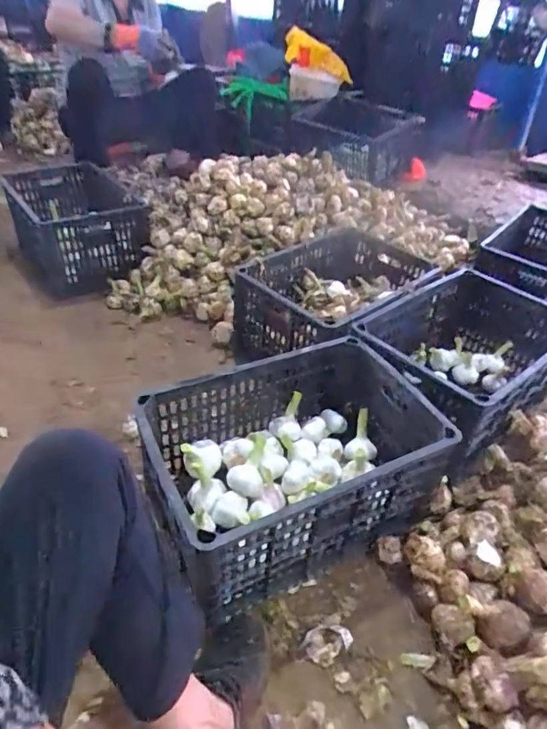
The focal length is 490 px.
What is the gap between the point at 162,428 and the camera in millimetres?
824

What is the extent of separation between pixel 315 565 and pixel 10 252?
1272 mm

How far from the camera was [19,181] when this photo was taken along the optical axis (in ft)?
5.082

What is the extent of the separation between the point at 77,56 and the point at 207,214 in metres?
0.967

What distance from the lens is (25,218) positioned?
1309mm

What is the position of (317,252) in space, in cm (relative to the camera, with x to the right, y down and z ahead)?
(12.0, -30.9, 134.3)

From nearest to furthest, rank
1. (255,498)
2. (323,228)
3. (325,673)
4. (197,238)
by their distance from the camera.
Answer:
(325,673), (255,498), (197,238), (323,228)

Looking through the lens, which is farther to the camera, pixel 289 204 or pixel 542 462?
pixel 289 204

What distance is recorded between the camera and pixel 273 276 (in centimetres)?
125.5

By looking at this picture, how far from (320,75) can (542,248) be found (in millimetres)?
1454

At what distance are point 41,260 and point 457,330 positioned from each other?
1.156 m

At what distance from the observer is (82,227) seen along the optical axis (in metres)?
1.272

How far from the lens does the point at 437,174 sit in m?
2.549

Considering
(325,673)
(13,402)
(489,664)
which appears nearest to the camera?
(489,664)

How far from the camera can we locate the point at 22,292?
4.348 feet

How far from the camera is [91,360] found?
1187 millimetres

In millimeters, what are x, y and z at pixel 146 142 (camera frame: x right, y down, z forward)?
(-542, -948, 2084)

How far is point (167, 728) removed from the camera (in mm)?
538

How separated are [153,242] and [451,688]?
3.867 ft

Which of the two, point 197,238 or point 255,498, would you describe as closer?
point 255,498

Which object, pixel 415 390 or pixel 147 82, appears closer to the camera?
pixel 415 390

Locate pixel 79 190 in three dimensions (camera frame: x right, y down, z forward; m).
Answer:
(-0.601, -0.537, 1.511)

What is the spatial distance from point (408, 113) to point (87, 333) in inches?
69.52
